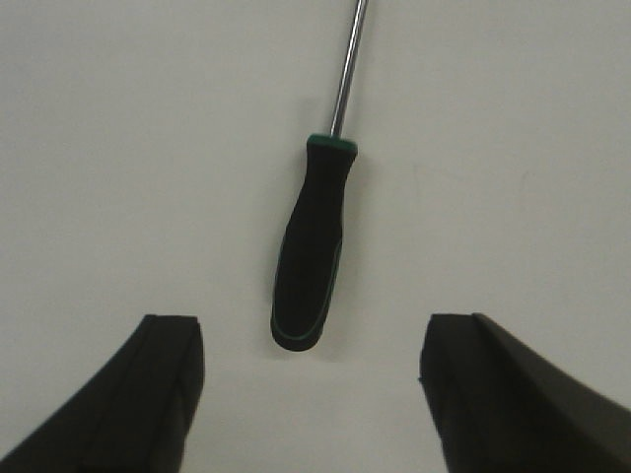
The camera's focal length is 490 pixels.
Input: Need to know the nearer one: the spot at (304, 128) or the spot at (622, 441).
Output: the spot at (622, 441)
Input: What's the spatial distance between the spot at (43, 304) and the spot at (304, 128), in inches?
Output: 7.0 inches
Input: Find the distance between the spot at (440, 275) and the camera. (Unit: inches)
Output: 10.0 inches
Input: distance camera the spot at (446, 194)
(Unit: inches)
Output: 9.8 inches
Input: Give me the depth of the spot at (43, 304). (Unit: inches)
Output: 10.9 inches
